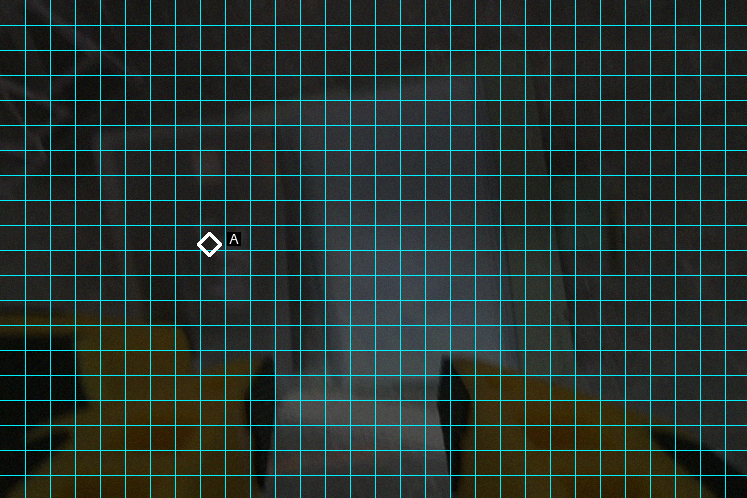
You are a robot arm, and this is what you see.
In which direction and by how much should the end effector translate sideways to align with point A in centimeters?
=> Left 4.6 cm
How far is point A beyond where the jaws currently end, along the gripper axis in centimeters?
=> 6.0 cm
